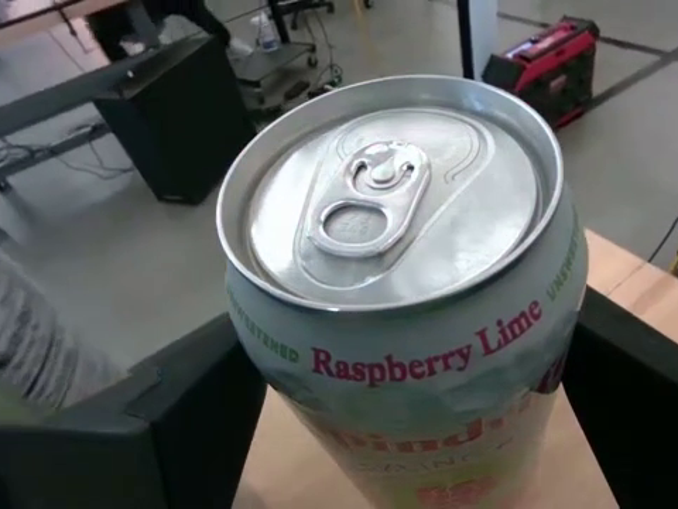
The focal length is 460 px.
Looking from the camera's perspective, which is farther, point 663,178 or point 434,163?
point 663,178

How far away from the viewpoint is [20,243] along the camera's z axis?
239.7cm

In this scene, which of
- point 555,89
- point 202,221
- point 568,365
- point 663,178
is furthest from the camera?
point 202,221

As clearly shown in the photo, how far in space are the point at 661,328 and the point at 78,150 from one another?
330.9 centimetres

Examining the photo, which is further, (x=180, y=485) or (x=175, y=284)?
(x=175, y=284)

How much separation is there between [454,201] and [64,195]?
2994mm

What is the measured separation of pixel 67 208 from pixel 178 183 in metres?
0.769

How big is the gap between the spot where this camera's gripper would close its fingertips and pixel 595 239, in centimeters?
38.0

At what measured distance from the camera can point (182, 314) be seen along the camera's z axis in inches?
69.17

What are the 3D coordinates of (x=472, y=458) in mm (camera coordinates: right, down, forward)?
(25, 38, 83)

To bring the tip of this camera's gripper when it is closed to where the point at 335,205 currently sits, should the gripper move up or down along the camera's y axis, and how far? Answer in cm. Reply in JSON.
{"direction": "up", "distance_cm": 2.6}

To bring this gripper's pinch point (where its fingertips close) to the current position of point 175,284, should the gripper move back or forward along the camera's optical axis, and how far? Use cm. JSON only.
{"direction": "forward", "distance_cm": 179.2}

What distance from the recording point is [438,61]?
2.989 m

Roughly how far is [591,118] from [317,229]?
2202 millimetres

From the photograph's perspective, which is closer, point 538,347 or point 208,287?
point 538,347

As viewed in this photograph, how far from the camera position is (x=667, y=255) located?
130.2 cm

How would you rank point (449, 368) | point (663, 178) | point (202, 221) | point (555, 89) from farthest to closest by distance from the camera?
point (202, 221), point (555, 89), point (663, 178), point (449, 368)

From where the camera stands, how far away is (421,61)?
3.052 m

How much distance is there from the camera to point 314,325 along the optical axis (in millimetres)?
68

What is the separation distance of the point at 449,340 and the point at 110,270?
223.8cm

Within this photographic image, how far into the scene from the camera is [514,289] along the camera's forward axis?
65mm

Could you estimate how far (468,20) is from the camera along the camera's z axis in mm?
2061

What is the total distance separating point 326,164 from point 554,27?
7.318ft

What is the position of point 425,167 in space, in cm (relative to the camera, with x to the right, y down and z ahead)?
(1.5, -1.5, 7.8)

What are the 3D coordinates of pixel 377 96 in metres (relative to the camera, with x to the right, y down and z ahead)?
(0.008, -0.032, 0.093)

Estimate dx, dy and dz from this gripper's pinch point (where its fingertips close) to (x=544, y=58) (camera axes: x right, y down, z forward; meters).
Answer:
(0.783, -0.783, 1.608)

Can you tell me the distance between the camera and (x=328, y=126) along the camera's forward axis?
3.74 inches
